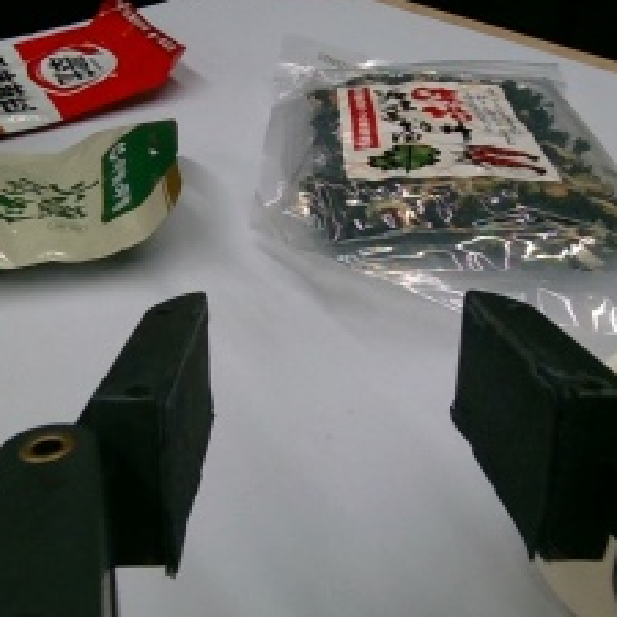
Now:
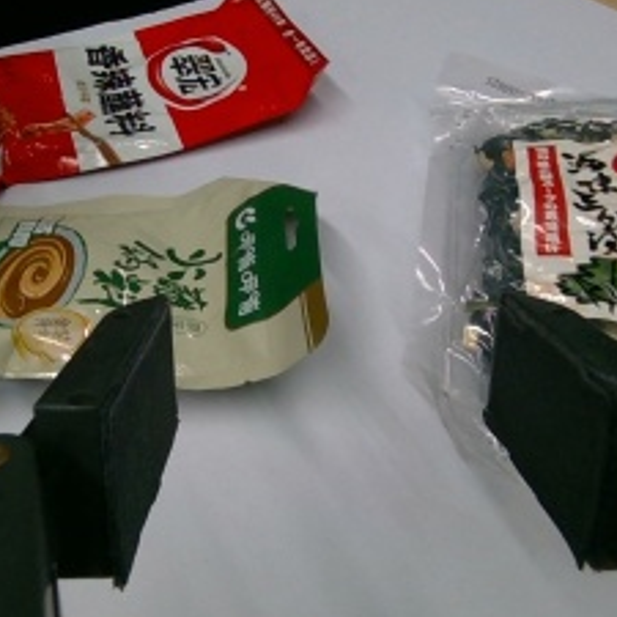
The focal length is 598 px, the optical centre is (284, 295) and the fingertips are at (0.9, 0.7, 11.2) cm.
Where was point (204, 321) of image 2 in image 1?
[85, 224]
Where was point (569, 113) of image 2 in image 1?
[382, 71]
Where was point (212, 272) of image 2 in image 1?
[91, 194]
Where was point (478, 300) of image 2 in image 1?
[309, 179]
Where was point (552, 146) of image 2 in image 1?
[366, 87]
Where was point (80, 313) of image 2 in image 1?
out of view
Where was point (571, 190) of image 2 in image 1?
[380, 111]
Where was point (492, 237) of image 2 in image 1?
[319, 142]
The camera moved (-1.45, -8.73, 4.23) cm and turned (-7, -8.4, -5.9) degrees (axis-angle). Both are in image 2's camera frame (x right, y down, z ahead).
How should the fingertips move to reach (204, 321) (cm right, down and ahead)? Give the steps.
In image 1: (85, 224)
Lens distortion: small
Without the rotation = (85, 224) rotated by (7, 8.4, 5.9) degrees = (187, 137)
Disparity in y = 137 - 321 = -184 px
Pixels from centre = 137 - 295 = -158 px
Depth = (focal length * move down - pixels from centre * move ahead) / disparity = (598 * (-8.73) - (-158) * 4.23) / (-184) = (-5220.54 - (-668.34)) / (-184) = -4552.2 / (-184) = 24.7 cm
Right of the camera = (x - centre x) * depth / focal length = (204 - 284) * 24.7 / 598 = -3.3 cm
Down from the camera = (y - centre y) * depth / focal length = (321 - 295) * 24.7 / 598 = 1.1 cm
Offset = (right, down, depth) - fingertips = (-3.3, 1.1, 24.7) - (0.9, 0.7, 11.2) = (-4.2, 0.4, 13.5) cm
Would closing now pinch that exact spot? no
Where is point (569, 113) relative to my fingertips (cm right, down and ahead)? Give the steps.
In image 1: (382, 71)
Lens distortion: small
Without the rotation = (382, 71) rotated by (7, 8.4, 5.9) degrees = (512, -10)
Disparity in y = -10 - 113 = -123 px
Pixels from centre = -10 - 295 = -305 px
Depth = (focal length * move down - pixels from centre * move ahead) / disparity = (598 * (-8.73) - (-305) * 4.23) / (-123) = (-5220.54 - (-1290.15)) / (-123) = -3930.39 / (-123) = 32.0 cm
Right of the camera = (x - centre x) * depth / focal length = (569 - 284) * 32.0 / 598 = 15.3 cm
Down from the camera = (y - centre y) * depth / focal length = (113 - 295) * 32.0 / 598 = -9.7 cm
Offset = (right, down, depth) - fingertips = (15.3, -9.7, 32.0) - (0.9, 0.7, 11.2) = (14.4, -10.4, 20.8) cm
Would closing now pinch that exact spot? no
